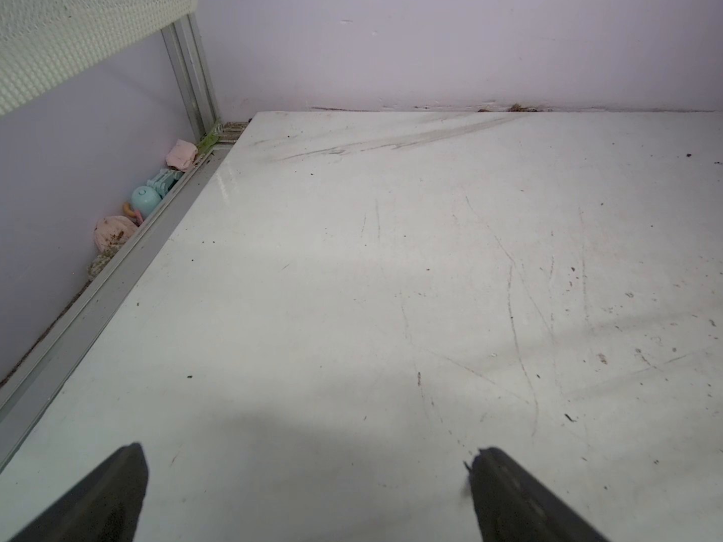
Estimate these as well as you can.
i need the depth for the point at x=125, y=144
(Unit: inches) Return JSON. -> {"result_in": 12.7}
Let me know the depth of the point at x=484, y=59. (Unit: inches) Return JSON. -> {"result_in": 14.6}
Can you tell me whether the point at x=223, y=294 or the point at x=668, y=429 is closer to the camera? Return JSON. -> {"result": "point at x=668, y=429"}
Hey, which is nearer the camera, the point at x=73, y=296 or the point at x=141, y=55? Return JSON. -> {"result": "point at x=73, y=296"}
What is the depth value of the point at x=505, y=114? (Unit: inches) Return JSON. -> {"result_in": 15.2}
Checking: how far is the point at x=668, y=429 from the point at x=223, y=294? (Unit: inches) Return JSON. -> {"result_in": 9.7}
